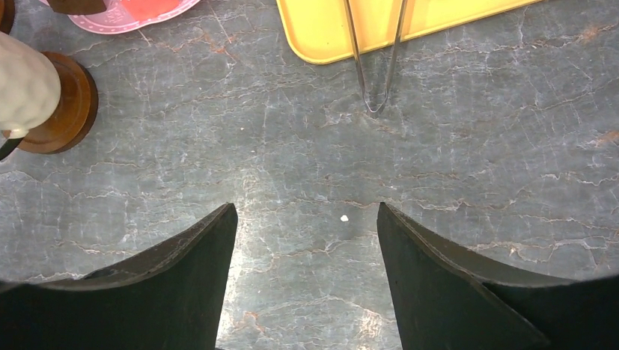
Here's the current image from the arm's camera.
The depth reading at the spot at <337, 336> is 30.5 cm.
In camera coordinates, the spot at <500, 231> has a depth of 29.8 cm.
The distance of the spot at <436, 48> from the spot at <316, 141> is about 15.0 cm.
